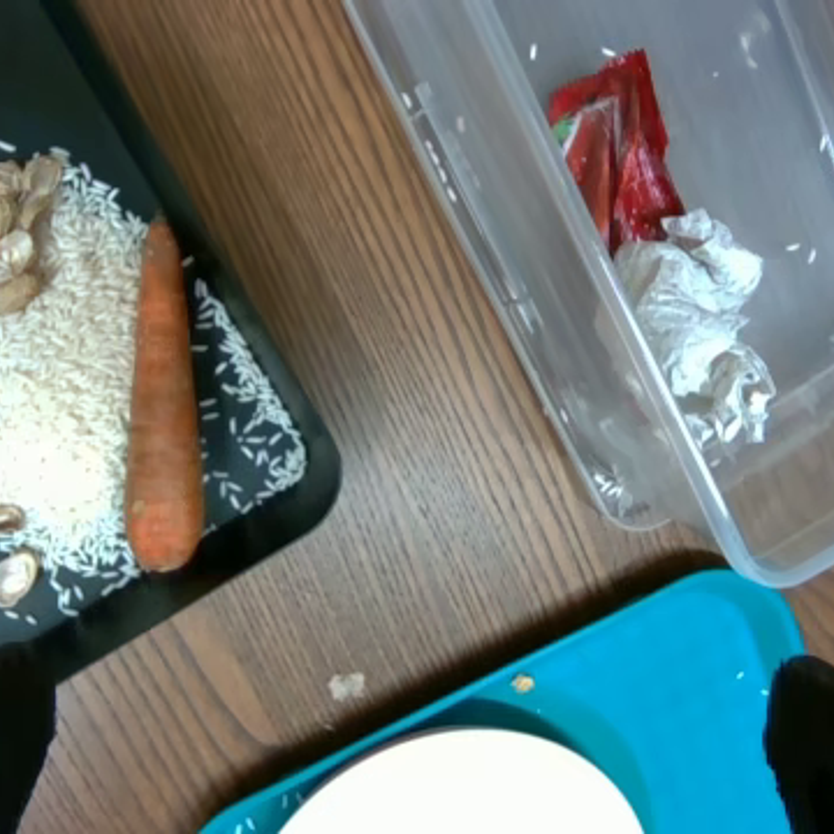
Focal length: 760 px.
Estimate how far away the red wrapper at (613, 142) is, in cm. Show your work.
True size: about 6.6 cm
Edges: (594, 76), (643, 240)
Apparent size = sqrt((643 - 594)^2 + (240 - 76)^2) = 171 px
Distance from the camera = focal length * true size / apparent size = 760 * 6.6 / 171 = 29.3 cm
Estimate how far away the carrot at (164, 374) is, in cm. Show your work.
True size: about 12.6 cm
Edges: (164, 223), (164, 568)
Apparent size = 568 - 223 = 345 px
Distance from the camera = focal length * true size / apparent size = 760 * 12.6 / 345 = 27.8 cm
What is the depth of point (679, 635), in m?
0.352
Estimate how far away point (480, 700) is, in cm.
33.3
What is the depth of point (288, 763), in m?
0.320
